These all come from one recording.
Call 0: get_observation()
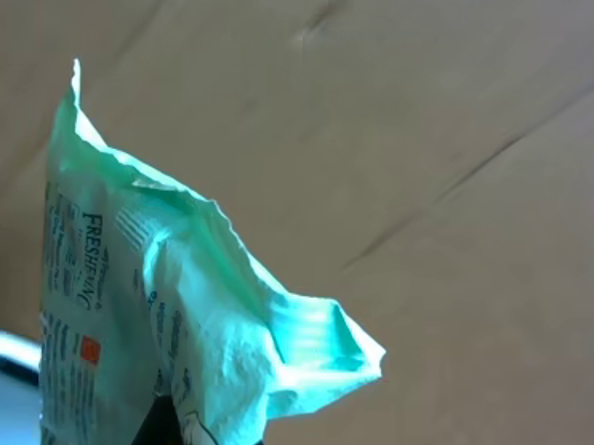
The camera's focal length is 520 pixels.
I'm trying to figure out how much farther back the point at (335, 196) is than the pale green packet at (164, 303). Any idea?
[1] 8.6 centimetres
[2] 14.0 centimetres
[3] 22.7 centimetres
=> [2] 14.0 centimetres
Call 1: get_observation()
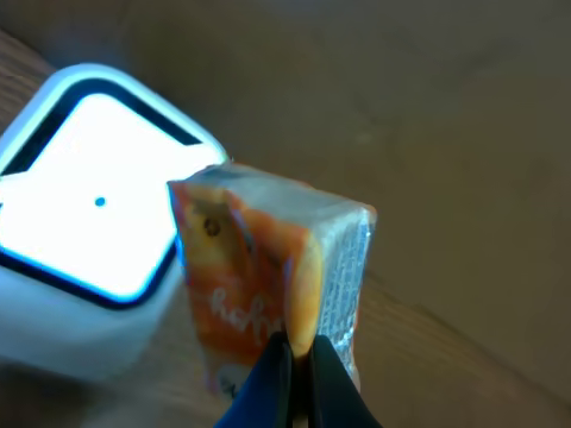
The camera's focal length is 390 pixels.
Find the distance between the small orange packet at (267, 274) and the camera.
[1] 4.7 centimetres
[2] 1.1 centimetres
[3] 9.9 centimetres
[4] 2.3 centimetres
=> [3] 9.9 centimetres
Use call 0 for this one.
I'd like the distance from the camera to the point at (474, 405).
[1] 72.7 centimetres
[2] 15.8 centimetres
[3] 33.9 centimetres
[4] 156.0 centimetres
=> [3] 33.9 centimetres
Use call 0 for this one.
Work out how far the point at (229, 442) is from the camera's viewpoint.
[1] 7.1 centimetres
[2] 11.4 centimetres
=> [1] 7.1 centimetres
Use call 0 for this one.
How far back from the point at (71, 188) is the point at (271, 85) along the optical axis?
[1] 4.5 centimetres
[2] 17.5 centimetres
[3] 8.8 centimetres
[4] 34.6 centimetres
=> [3] 8.8 centimetres
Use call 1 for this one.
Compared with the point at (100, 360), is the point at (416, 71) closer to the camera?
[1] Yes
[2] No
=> [2] No
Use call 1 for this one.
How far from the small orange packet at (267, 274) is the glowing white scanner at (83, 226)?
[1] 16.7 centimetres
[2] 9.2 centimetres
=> [2] 9.2 centimetres
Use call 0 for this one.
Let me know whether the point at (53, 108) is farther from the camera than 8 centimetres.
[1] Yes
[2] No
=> [1] Yes
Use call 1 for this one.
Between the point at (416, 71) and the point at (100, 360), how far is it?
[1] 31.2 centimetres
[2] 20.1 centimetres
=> [2] 20.1 centimetres
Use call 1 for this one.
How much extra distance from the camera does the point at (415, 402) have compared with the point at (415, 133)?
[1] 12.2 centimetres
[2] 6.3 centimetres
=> [1] 12.2 centimetres
